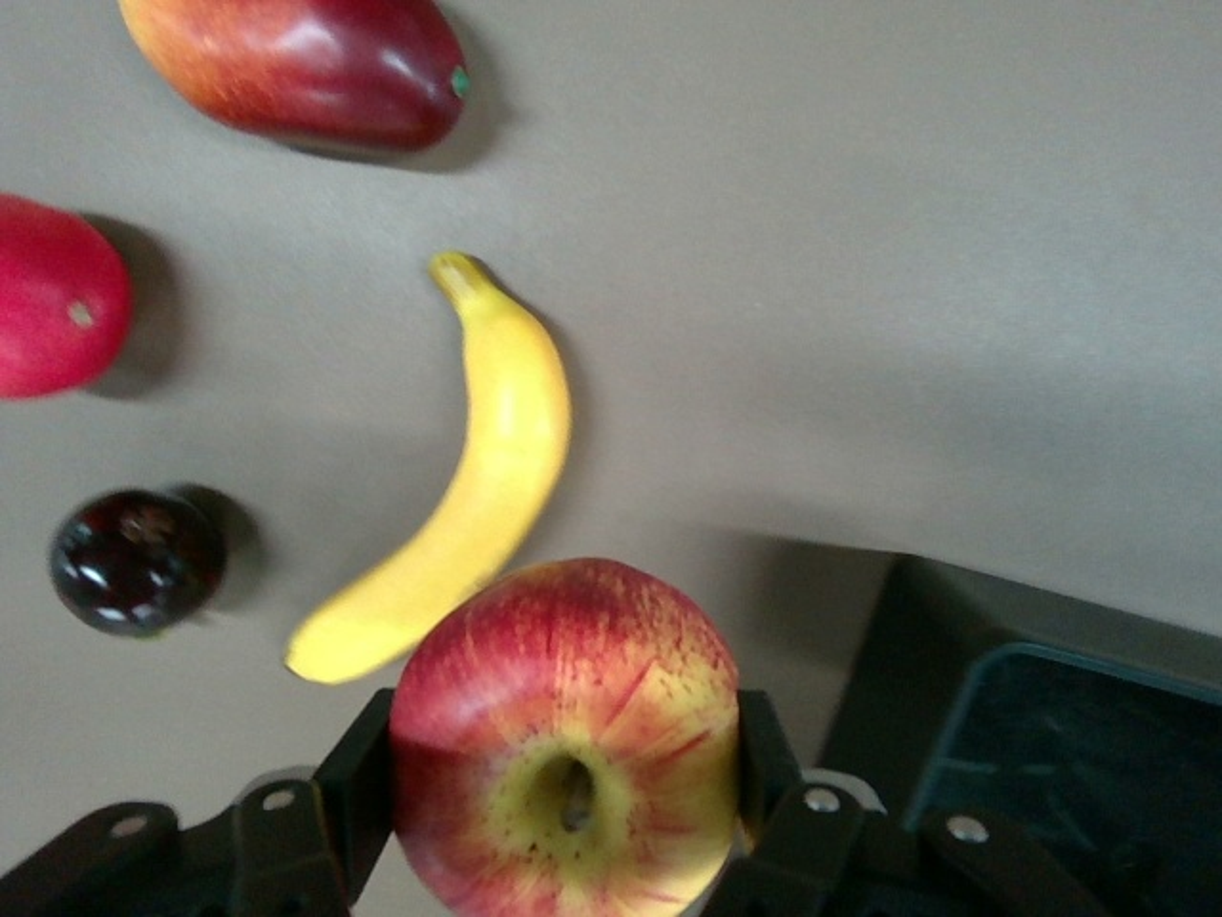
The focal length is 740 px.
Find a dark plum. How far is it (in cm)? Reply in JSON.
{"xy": [134, 558], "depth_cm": 28.2}
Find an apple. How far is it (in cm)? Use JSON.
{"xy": [564, 767], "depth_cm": 13.7}
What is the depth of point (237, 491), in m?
0.327
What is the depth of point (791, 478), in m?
0.310
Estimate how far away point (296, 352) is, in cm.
31.1
